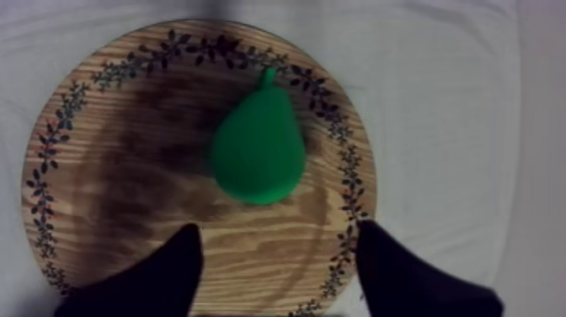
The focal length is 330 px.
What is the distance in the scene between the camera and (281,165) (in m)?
0.200

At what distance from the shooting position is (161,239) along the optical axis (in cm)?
24.6

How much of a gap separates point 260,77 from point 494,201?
32.2cm

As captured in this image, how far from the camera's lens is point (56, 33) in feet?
0.596

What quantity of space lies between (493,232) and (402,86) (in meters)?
0.253

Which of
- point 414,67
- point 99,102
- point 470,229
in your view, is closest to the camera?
point 99,102

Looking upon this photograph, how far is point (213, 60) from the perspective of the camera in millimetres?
222

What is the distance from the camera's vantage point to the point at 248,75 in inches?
9.12

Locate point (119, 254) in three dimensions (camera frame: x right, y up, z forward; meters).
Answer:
(-0.144, -0.078, 0.237)

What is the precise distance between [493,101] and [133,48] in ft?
1.166

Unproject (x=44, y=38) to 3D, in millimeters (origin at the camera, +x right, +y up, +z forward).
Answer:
(-184, 90, 179)

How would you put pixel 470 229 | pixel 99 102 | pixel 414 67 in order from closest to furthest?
pixel 99 102, pixel 414 67, pixel 470 229

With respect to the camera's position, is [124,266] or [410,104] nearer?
[124,266]

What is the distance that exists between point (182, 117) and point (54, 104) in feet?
0.335

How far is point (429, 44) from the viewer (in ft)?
0.896

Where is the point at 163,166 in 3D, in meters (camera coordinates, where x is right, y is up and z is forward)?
(-0.097, -0.005, 0.234)

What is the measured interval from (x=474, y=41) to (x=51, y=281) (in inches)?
18.43

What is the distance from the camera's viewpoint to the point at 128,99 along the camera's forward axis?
0.694 feet

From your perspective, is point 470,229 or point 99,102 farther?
point 470,229

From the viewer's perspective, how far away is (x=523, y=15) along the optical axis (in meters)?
0.293

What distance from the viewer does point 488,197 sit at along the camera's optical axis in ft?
1.138

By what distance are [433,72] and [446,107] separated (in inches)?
1.55

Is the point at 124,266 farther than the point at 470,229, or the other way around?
the point at 470,229
